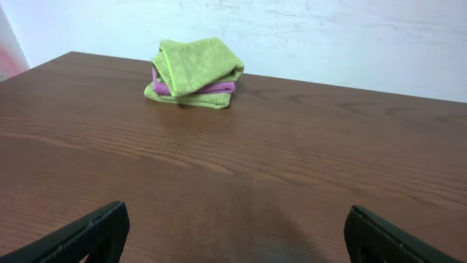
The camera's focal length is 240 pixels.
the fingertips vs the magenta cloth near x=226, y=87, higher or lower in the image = lower
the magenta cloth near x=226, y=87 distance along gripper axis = 38.2 centimeters
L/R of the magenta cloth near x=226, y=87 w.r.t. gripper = left
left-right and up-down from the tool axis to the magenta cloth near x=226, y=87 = left 1.7 centimeters and down 5.3 centimeters
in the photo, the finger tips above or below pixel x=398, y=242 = above
